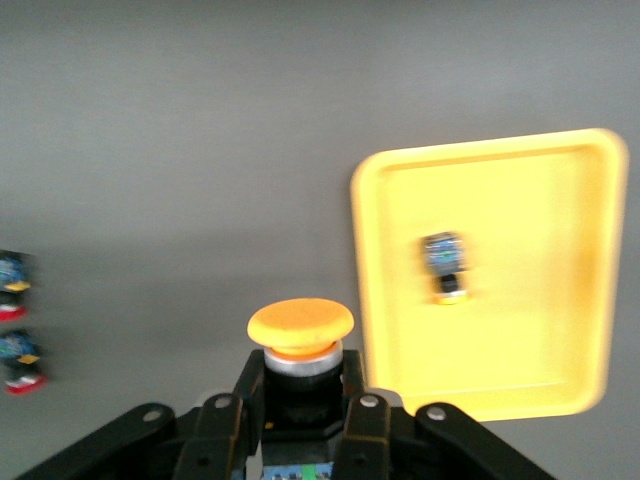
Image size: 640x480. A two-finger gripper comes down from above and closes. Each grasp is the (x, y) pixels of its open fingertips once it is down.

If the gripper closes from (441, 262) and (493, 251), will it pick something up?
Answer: No

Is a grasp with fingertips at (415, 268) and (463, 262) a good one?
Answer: Yes

